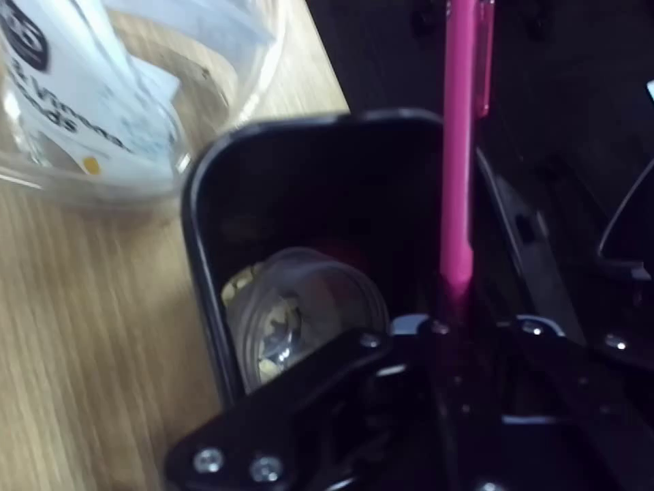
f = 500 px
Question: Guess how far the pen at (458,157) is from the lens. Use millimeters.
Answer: Relative to the camera, the pen at (458,157) sits at a depth of 154 millimeters.

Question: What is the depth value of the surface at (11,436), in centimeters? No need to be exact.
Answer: The camera is separated from the surface at (11,436) by 28 centimeters.

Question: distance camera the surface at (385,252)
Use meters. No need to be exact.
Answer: The distance from the camera to the surface at (385,252) is 0.28 meters.

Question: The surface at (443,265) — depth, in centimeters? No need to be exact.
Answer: The surface at (443,265) has a depth from the camera of 16 centimeters.

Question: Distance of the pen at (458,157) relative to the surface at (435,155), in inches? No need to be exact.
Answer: distance from the surface at (435,155) to the pen at (458,157) is roughly 2 inches

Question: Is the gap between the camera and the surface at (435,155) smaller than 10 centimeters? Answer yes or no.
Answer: No

